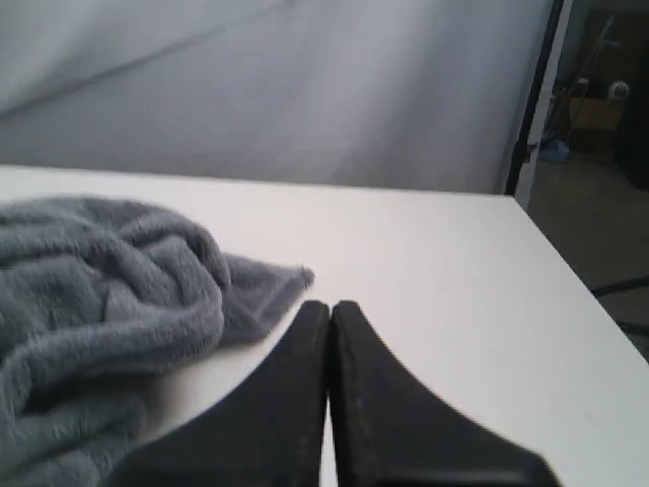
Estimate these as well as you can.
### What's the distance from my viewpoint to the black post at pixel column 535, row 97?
1.049 metres

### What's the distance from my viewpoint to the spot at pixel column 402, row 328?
0.443 metres

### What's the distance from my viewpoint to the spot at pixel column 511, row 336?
0.444 metres

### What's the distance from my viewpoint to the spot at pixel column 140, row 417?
0.303 metres

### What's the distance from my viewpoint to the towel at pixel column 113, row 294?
0.333 metres

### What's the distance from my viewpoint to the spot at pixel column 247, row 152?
1.197 metres

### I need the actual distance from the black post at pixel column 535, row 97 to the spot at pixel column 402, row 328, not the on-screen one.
0.795 metres

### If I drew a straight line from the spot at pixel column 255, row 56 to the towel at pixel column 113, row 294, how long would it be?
0.871 metres

